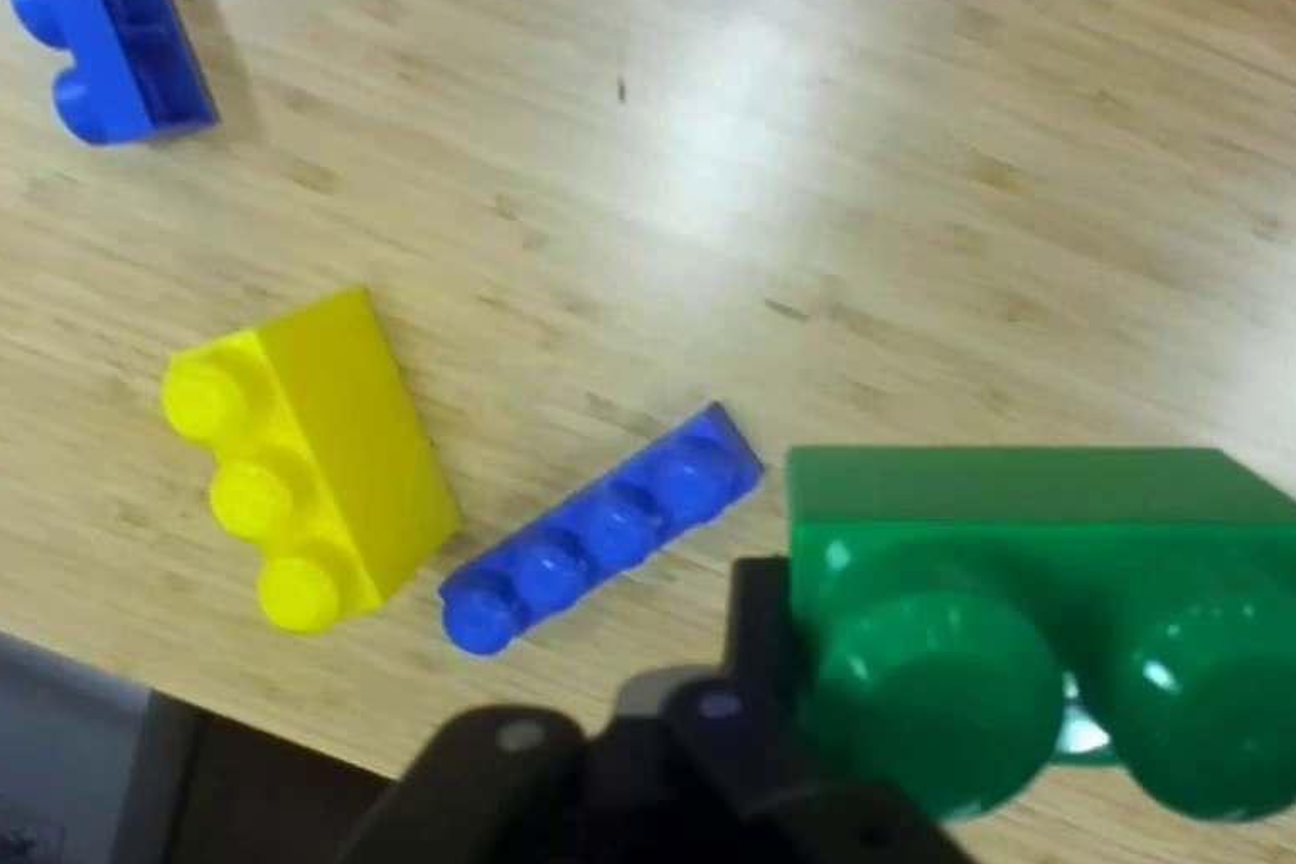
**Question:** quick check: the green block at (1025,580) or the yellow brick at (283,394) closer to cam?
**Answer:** the green block

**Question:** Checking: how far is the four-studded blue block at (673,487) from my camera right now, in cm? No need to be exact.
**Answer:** 43 centimetres

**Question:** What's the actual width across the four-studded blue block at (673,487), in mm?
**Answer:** 33 millimetres

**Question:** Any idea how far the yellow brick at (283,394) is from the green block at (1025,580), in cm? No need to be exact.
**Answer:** 30 centimetres

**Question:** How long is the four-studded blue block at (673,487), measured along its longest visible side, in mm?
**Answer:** 130 millimetres

